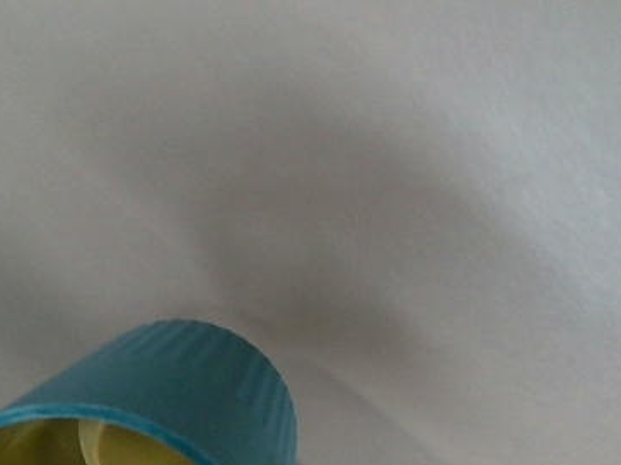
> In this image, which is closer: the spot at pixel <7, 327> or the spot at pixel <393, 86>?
The spot at pixel <393, 86>.
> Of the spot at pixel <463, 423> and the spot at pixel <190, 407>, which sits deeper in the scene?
The spot at pixel <463, 423>.
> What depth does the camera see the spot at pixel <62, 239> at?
~10.3 in.
